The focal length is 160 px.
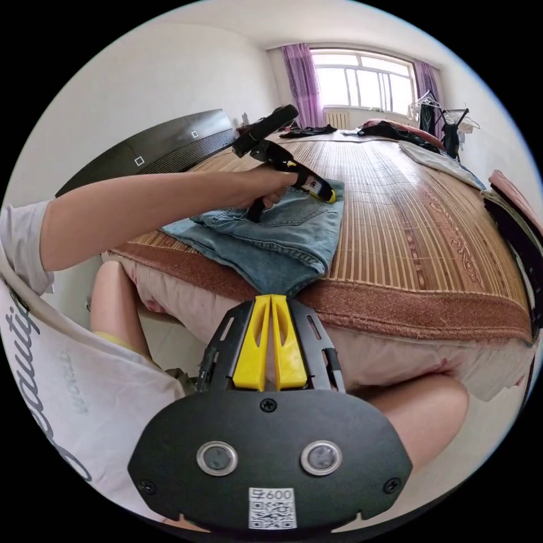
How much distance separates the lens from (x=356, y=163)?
747 mm

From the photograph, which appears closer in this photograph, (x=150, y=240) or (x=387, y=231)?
(x=387, y=231)

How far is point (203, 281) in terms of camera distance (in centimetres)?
45.5

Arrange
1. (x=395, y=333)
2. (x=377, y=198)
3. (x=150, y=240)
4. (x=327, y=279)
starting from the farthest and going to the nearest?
1. (x=150, y=240)
2. (x=377, y=198)
3. (x=327, y=279)
4. (x=395, y=333)

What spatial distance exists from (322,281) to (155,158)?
304.1 cm

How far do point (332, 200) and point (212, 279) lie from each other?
45.5cm

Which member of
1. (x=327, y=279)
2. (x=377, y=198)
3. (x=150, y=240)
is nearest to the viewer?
(x=327, y=279)

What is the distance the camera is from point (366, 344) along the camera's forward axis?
264 millimetres

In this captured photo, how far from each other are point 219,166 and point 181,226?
3.825 feet

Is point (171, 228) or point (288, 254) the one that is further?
point (171, 228)

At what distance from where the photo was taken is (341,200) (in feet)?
1.59

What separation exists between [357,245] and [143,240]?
1.04 m

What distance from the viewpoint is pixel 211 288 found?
1.431 feet

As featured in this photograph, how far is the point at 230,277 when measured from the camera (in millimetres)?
438

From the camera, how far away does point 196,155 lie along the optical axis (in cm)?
227.9

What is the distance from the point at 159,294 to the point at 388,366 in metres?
0.78

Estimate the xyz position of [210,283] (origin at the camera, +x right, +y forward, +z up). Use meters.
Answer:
(-0.180, 0.445, -0.011)

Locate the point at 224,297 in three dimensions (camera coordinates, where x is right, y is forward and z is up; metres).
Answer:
(-0.127, 0.417, -0.049)

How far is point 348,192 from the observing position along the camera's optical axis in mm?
550

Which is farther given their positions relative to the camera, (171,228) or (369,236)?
(171,228)

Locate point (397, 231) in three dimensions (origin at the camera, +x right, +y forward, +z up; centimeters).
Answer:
(37.5, 37.8, 14.3)

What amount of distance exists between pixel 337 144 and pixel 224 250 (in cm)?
155.1

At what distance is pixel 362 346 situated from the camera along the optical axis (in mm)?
266
